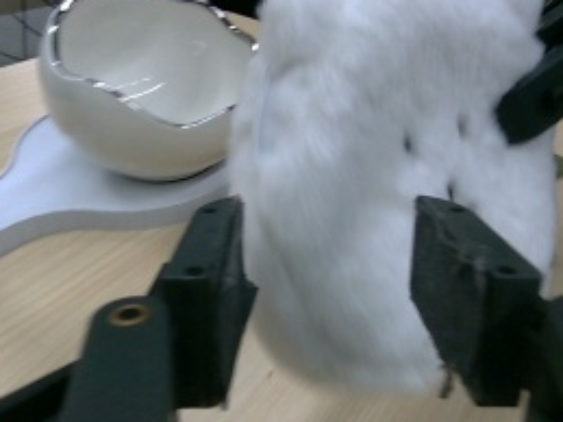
distance from camera to point [511, 379] = 2.9 inches
point [292, 216] depth (from camera) = 4.7 inches
farther from viewpoint point [31, 194] vs point [138, 346] = Point [31, 194]
depth order point [153, 181] vs point [264, 301] - farther = Point [153, 181]
depth of point [209, 101] = 10.5 inches
spatial distance point [138, 346] to point [264, 301] = 2.7 inches
